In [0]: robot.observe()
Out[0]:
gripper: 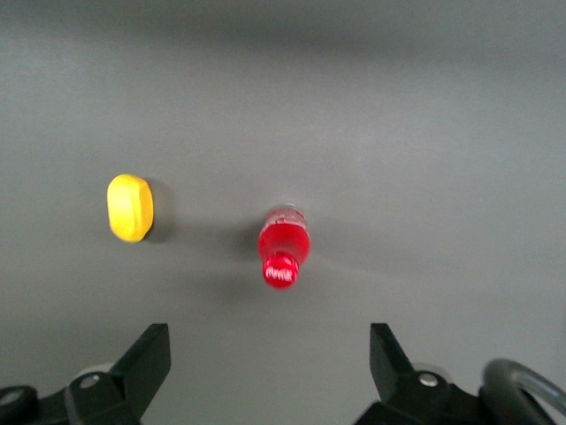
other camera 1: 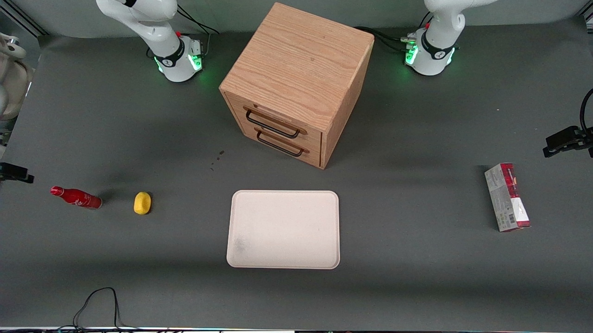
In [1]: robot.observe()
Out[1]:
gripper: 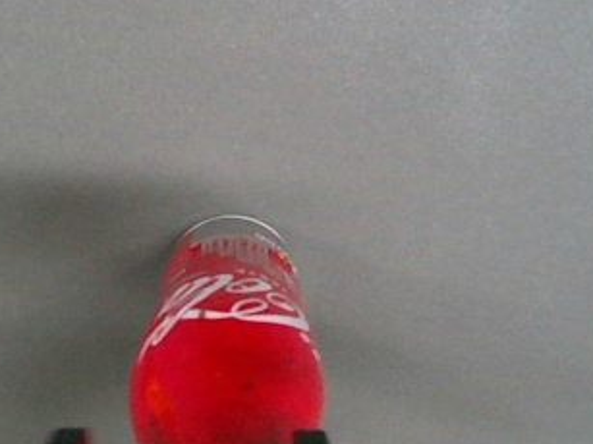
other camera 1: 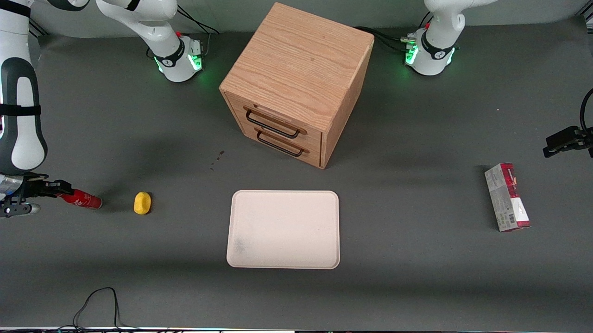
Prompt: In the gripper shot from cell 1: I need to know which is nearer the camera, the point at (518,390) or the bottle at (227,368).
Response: The bottle at (227,368).

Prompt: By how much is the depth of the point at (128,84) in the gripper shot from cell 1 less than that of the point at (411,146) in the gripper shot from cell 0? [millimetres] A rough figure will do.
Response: 141 mm.

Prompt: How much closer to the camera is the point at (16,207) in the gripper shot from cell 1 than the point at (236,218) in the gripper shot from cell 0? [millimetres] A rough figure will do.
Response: 152 mm.

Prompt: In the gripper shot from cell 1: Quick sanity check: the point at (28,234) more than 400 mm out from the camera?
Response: No.

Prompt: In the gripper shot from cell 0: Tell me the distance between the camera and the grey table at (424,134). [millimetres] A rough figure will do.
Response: 411 mm.

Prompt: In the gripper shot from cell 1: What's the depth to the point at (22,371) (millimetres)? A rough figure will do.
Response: 294 mm.

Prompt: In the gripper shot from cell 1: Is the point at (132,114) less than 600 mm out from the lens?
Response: Yes.

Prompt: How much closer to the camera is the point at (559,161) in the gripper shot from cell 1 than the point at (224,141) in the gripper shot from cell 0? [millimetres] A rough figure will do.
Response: 120 mm.

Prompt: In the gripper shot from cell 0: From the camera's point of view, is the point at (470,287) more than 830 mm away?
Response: No.

